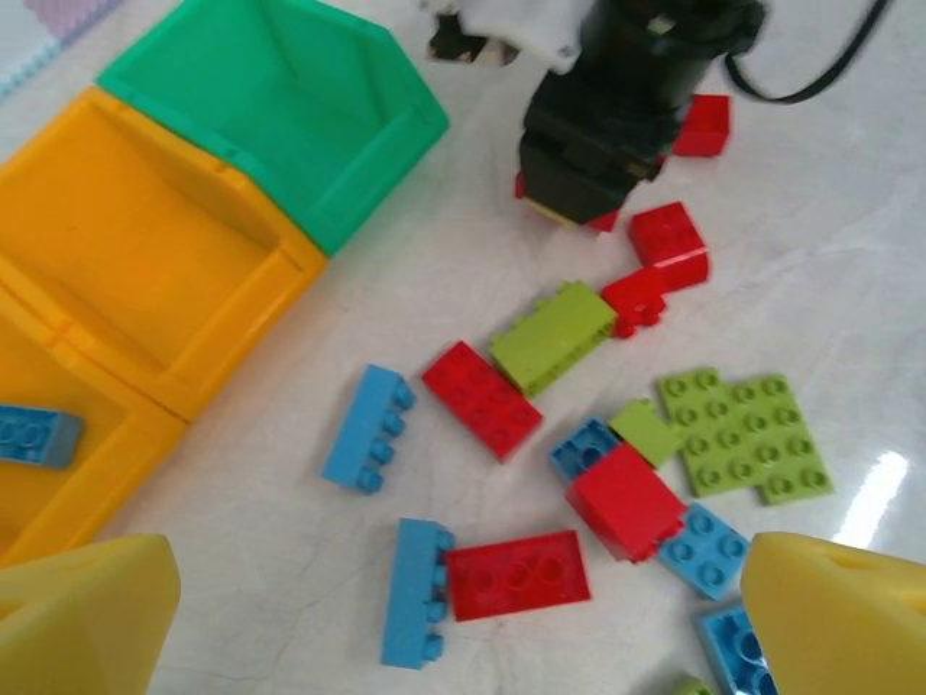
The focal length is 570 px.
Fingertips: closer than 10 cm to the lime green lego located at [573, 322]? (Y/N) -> N
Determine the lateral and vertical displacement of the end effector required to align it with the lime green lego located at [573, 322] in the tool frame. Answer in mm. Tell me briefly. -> Shift 62 mm to the right and 46 mm down.
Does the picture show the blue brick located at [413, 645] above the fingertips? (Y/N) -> N.
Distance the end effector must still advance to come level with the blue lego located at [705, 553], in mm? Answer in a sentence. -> The fingertips would come level with the blue lego located at [705, 553] after a forward move of 124 mm.
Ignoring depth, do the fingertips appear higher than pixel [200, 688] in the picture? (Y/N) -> Y.
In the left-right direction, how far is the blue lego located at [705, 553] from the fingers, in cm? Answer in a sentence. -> Lining my fingers up with the blue lego located at [705, 553] takes a sideways move of 11.5 cm to the right.
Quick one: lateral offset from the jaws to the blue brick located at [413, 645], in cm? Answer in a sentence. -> The TCP must translate sideways to align with the blue brick located at [413, 645], by 1.9 cm to the left.
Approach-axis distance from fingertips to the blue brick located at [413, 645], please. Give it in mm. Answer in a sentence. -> The axial distance from the jaws to the blue brick located at [413, 645] is 101 mm.
